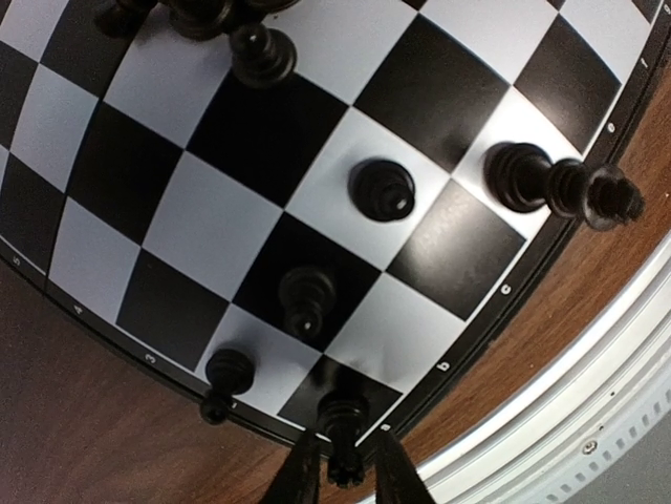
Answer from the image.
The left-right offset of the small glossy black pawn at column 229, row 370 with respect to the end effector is 3.6cm to the left.
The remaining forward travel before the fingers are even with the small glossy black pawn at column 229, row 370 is 1.3cm.
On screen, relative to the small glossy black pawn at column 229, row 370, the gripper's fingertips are lower.
